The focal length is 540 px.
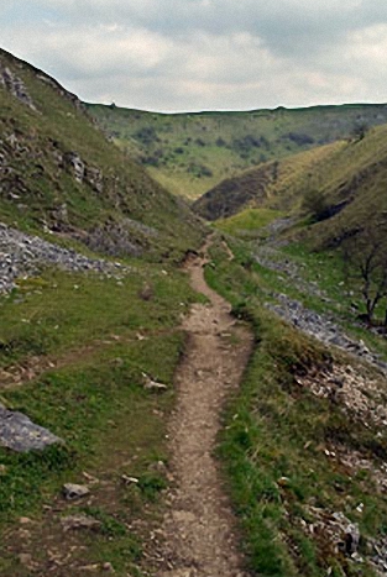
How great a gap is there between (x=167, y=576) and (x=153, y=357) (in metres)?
12.3

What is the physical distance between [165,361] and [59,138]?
40.9 metres

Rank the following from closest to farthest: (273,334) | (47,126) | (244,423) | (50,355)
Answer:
1. (244,423)
2. (50,355)
3. (273,334)
4. (47,126)

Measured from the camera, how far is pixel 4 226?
122 feet

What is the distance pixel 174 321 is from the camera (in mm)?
28094

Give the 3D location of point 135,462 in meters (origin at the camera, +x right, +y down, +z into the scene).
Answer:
(-1.52, 4.58, 14.30)

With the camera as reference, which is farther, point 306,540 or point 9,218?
point 9,218

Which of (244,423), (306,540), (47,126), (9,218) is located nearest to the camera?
(306,540)

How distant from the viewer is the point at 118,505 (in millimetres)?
12198

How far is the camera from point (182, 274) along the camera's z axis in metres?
44.6

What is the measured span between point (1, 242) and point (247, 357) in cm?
1770

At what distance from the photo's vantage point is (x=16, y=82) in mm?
68975

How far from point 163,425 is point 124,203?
4546cm

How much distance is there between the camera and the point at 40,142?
5104cm

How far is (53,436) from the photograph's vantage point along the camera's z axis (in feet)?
46.7

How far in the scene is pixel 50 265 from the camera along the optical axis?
32.5m

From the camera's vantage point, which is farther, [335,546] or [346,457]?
[346,457]

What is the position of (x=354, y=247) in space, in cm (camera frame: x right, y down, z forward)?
(2156, -548, 7243)

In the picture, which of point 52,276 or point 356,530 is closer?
point 356,530

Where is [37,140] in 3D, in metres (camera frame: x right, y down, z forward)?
(-14.64, -13.95, 50.95)

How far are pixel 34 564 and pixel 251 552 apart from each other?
427cm

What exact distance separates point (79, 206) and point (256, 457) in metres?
37.5

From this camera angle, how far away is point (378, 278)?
2276 inches
